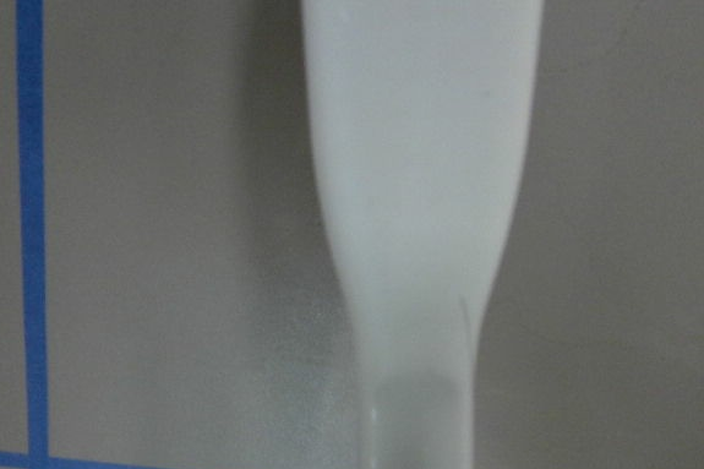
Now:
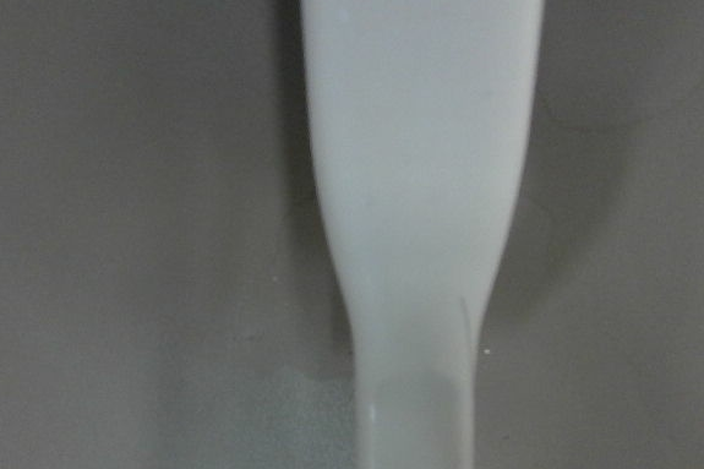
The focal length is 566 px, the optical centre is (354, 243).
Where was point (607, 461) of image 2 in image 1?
[577, 321]
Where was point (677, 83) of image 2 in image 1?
[613, 34]
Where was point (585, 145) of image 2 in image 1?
[554, 76]
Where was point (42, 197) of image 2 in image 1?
[181, 113]
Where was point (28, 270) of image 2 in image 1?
[165, 168]
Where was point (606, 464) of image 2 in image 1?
[576, 324]
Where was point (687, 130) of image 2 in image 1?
[621, 66]
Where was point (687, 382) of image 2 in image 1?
[631, 256]
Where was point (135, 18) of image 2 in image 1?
out of view
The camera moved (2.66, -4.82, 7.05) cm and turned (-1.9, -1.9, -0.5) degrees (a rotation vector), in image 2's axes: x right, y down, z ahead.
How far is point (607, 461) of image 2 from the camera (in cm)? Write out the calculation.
Same point in image 1: (577, 321)
Lens distortion: small
With the camera's turn undone = (577, 321) rotated by (1.9, 1.9, 0.5) degrees = (597, 305)
Shift in y = 305 − 461 = -156 px
Pixels from centre = 305 − 243 = 62 px
Depth = (focal length × move down − pixels from centre × move ahead) ÷ shift = (566 × (-4.82) − 62 × 7.05) ÷ (-156) = (-2728.12 − 437.1) ÷ (-156) = -3165.22 ÷ (-156) = 20.3 cm
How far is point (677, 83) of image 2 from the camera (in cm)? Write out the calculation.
Same point in image 1: (613, 34)
Lens distortion: small
With the camera's turn undone = (613, 34) rotated by (1.9, 1.9, 0.5) degrees = (642, 11)
Shift in y = 11 − 83 = -72 px
Pixels from centre = 11 − 243 = -232 px
Depth = (focal length × move down − pixels from centre × move ahead) ÷ shift = (566 × (-4.82) − (-232) × 7.05) ÷ (-72) = (-2728.12 − (-1635.6)) ÷ (-72) = -1092.52 ÷ (-72) = 15.2 cm
